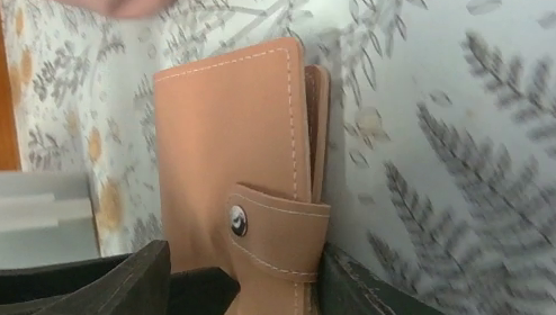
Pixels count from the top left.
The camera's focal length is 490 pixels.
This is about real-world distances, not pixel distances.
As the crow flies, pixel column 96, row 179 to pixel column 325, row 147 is 18.1 cm.
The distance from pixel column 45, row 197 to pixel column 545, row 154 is 24.2 cm.
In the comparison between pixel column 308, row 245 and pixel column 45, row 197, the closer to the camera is pixel column 308, row 245.
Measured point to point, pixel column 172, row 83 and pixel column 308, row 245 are 7.6 cm apart.
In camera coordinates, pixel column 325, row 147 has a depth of 15.2 cm.
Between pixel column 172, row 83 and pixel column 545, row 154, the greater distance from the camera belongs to pixel column 172, row 83.
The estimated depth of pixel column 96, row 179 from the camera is 28.4 cm.
